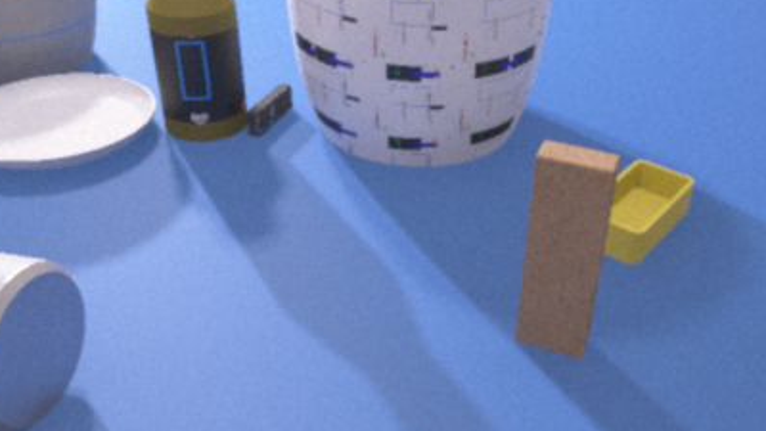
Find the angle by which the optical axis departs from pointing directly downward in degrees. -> 56
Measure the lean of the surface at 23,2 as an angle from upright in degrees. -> 4
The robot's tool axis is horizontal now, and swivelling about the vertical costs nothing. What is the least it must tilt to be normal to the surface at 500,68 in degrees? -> 5
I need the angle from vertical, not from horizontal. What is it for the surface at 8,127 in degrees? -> 90
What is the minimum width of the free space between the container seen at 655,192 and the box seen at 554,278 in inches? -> 2.9
